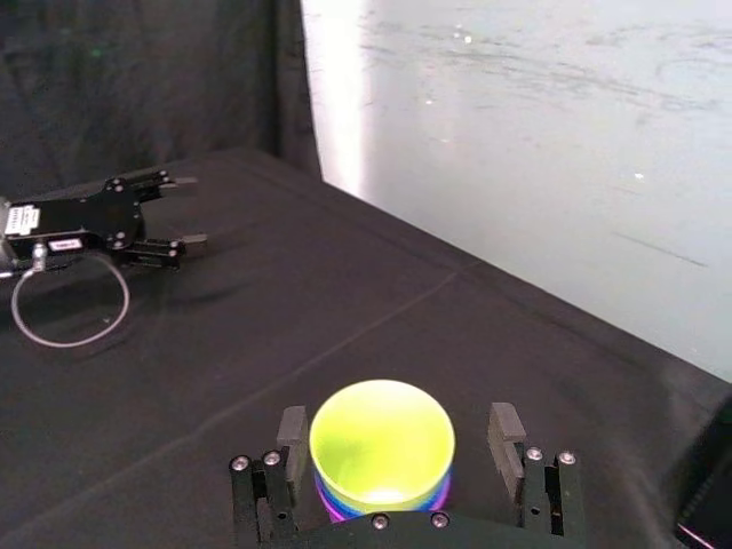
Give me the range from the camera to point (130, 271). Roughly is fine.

20 inches

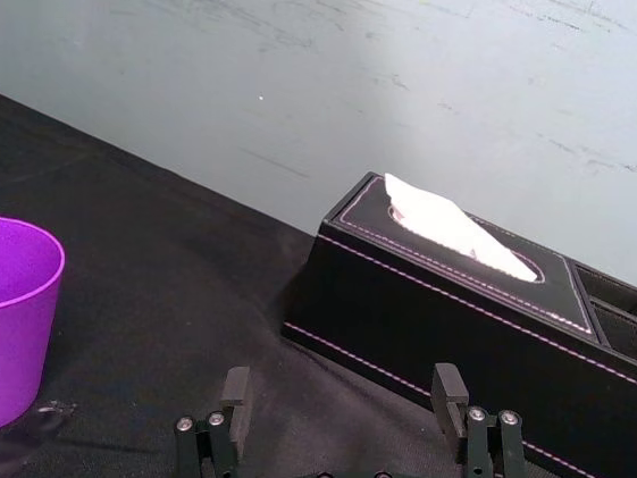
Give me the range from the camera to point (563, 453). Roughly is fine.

11 inches

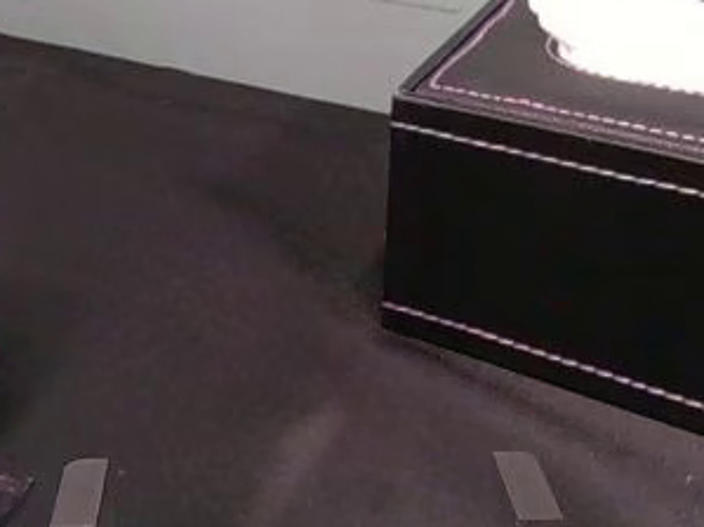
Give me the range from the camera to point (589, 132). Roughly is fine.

11 inches

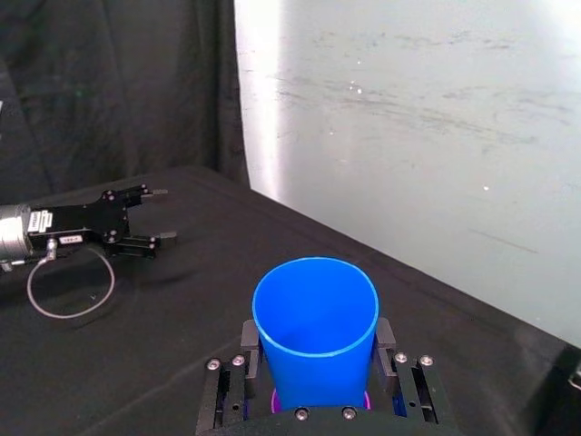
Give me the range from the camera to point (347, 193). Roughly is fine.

36 inches

